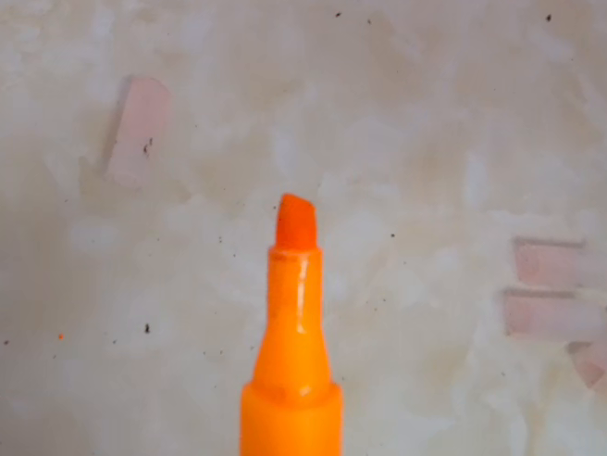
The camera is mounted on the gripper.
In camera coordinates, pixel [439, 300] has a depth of 24.4 centimetres.
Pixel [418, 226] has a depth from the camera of 25.0 centimetres.
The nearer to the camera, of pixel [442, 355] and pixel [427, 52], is pixel [442, 355].
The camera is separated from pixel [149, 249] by 21.5 centimetres.
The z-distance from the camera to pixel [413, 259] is 24.5 centimetres.
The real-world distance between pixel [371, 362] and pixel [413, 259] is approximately 4.2 centimetres.
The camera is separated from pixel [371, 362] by 22.8 centimetres.
